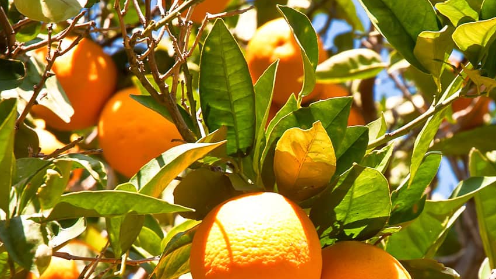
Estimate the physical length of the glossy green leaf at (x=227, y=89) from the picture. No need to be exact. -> about 8 cm
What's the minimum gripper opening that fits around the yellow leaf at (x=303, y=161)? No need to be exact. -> about 3 cm
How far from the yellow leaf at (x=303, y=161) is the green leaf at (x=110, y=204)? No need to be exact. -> about 11 cm
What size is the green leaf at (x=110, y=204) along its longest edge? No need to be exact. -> about 7 cm
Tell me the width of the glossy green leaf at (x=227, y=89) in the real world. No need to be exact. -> about 3 cm
